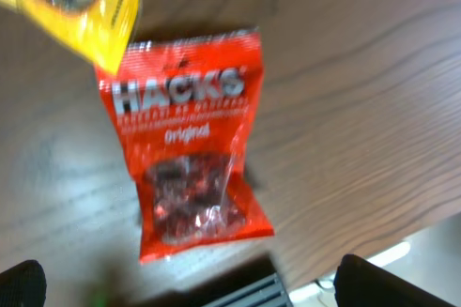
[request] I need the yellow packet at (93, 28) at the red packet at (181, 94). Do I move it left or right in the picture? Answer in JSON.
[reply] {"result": "right"}
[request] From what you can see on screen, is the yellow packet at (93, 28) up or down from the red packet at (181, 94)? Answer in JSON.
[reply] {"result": "up"}
